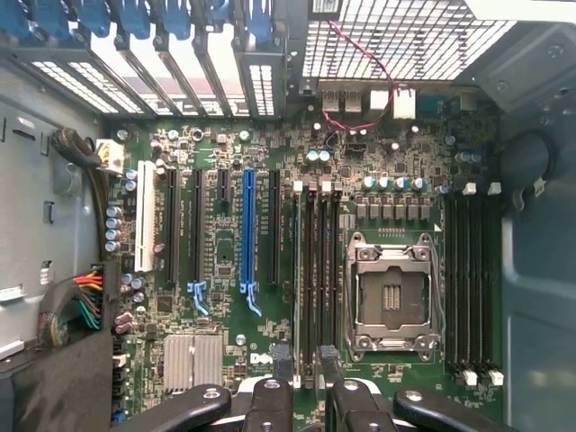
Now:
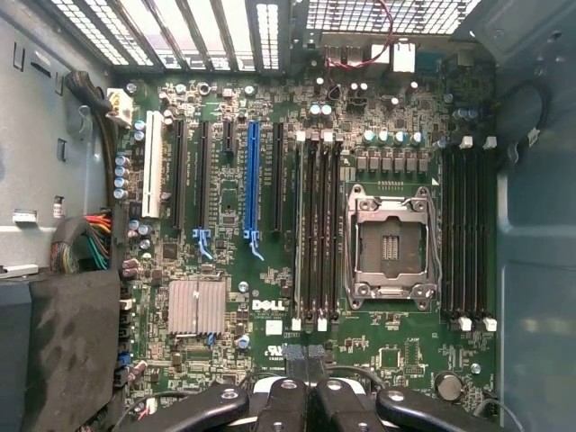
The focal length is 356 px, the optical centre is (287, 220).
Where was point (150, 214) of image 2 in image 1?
[143, 268]
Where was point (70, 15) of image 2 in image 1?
[55, 76]
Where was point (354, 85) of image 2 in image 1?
[352, 131]
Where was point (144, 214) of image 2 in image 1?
[137, 269]
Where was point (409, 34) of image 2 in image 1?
[410, 80]
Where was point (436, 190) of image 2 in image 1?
[438, 236]
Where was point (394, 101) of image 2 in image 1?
[394, 146]
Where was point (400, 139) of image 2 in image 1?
[401, 184]
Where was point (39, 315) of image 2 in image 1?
[22, 407]
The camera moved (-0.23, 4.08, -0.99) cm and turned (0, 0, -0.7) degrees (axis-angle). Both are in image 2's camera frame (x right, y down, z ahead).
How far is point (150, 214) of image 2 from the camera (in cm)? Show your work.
Match in image 1: (143, 268)
Lens distortion: small
Without the rotation = (143, 268) rotated by (0, 0, 0.7) degrees = (142, 266)
Disparity in y = 266 - 214 = 52 px
Pixels from centre = 266 - 220 = 46 px
Depth = (focal length · move down - pixels from centre · move ahead) / disparity = (356 · 4.08 - 46 · (-0.99)) / 52 = (1452.48 - (-45.54)) / 52 = 1498.02 / 52 = 28.8 cm
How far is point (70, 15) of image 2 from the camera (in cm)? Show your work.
Match in image 1: (55, 76)
Lens distortion: small
Without the rotation = (55, 76) rotated by (0, 0, 0.7) degrees = (57, 73)
Disparity in y = 73 - 15 = 58 px
Pixels from centre = 73 - 220 = -147 px
Depth = (focal length · move down - pixels from centre · move ahead) / disparity = (356 · 4.08 - (-147) · (-0.99)) / 58 = (1452.48 - 145.53) / 58 = 1306.95 / 58 = 22.5 cm
